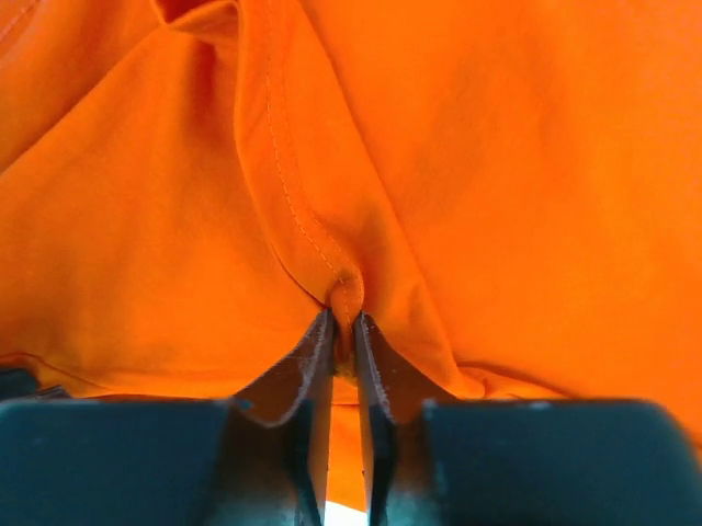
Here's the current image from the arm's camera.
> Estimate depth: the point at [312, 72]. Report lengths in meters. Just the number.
0.133
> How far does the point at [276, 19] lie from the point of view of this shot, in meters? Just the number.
0.125
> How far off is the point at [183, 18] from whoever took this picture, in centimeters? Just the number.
12.5
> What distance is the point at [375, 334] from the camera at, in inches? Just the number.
4.9
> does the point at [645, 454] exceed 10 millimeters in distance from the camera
yes
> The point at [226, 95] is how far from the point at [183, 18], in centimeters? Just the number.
2.4
